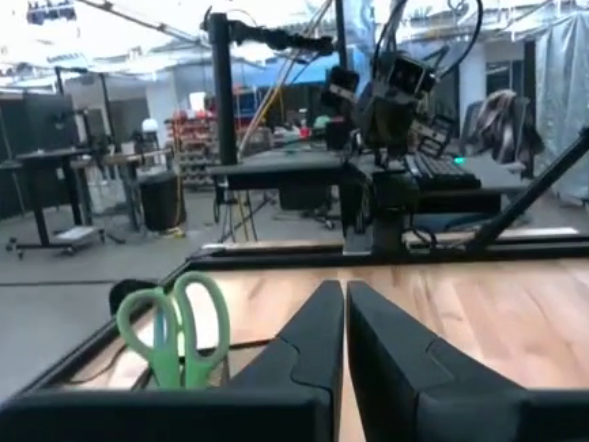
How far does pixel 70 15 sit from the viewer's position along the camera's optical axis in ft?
14.791

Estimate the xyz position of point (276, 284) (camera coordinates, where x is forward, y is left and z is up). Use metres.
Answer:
(0.714, 0.028, -0.103)

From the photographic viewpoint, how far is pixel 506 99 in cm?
251.9

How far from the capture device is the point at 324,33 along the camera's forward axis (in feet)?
4.470

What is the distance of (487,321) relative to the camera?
0.531 metres

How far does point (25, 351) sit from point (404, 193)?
6.647 feet

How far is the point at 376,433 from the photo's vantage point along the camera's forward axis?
0.250ft

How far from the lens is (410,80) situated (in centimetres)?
56.0

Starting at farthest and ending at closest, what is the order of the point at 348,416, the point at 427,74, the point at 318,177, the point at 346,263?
the point at 318,177 > the point at 346,263 > the point at 427,74 > the point at 348,416

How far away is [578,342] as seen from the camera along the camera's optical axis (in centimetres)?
46.7

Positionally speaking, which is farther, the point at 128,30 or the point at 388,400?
the point at 128,30

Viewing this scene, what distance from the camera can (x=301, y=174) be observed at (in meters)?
1.182

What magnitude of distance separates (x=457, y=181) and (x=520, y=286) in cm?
48.6

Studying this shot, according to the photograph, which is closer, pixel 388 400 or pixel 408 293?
pixel 388 400

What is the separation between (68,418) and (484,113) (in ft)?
9.750

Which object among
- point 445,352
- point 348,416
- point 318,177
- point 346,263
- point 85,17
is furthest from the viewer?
point 85,17

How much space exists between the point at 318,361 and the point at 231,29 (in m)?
1.274

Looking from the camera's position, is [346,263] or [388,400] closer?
[388,400]

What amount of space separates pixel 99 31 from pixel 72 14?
30.1 cm

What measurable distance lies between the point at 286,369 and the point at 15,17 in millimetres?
5541

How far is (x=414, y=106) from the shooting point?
1.854 ft

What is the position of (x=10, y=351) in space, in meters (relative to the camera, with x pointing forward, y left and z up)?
(2.049, 1.319, -0.606)

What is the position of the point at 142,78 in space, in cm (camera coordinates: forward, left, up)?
(458.3, 157.7, 148.1)
